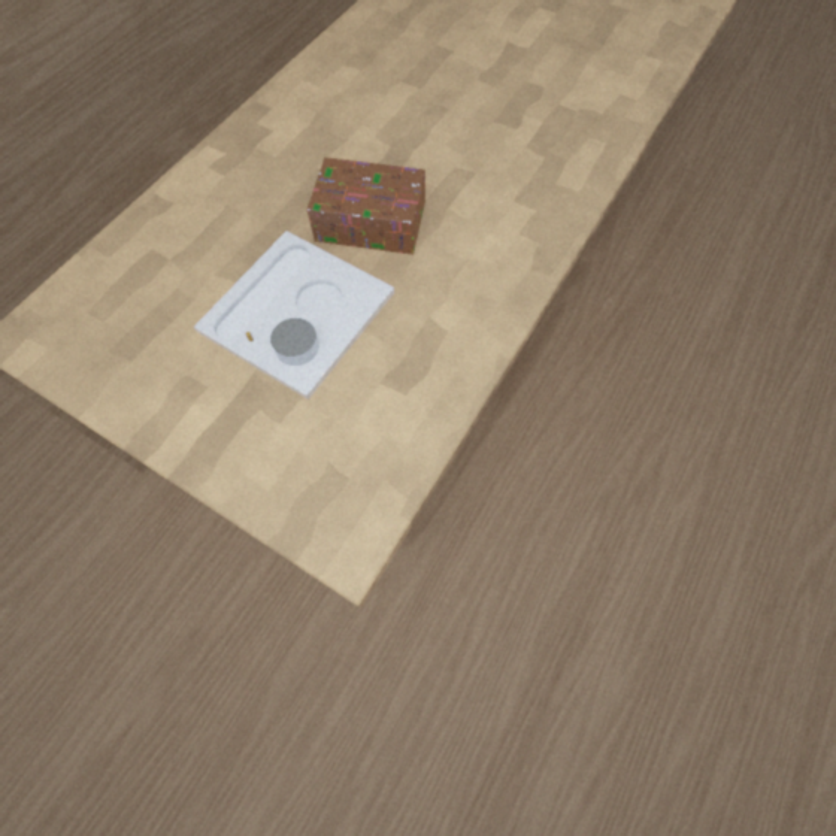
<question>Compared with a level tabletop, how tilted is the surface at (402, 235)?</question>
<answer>about 90°</answer>
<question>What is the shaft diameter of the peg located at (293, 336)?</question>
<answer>about 0.049 meters</answer>
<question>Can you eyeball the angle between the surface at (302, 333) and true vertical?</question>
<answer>about 90°</answer>
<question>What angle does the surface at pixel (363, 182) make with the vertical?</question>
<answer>about 90°</answer>
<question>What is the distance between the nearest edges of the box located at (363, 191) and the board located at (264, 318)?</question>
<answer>about 0.012 meters</answer>
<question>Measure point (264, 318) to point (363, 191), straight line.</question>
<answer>about 0.188 meters</answer>
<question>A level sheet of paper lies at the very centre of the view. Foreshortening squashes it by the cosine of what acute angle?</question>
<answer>about 24°</answer>
